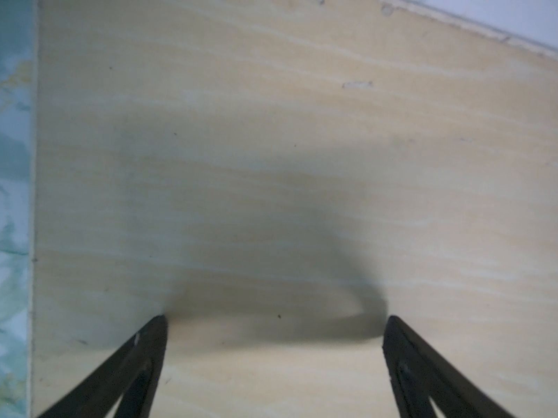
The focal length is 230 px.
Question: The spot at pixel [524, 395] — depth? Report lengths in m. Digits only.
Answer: 0.11

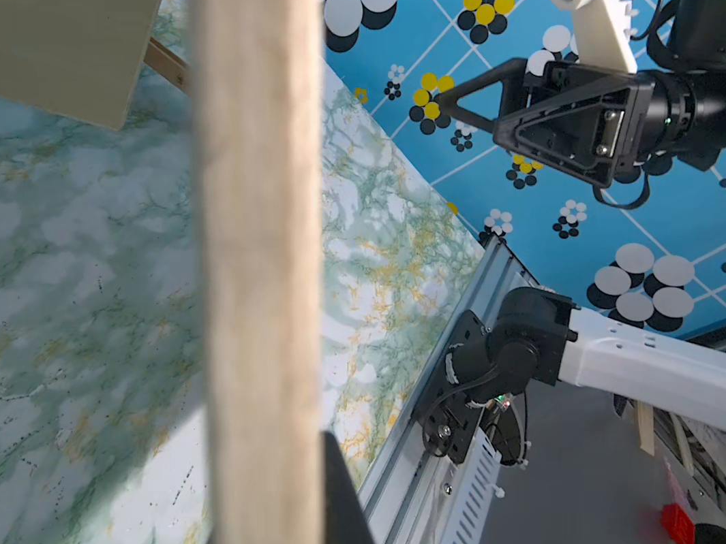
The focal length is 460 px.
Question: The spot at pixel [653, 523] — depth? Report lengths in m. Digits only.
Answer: 0.75

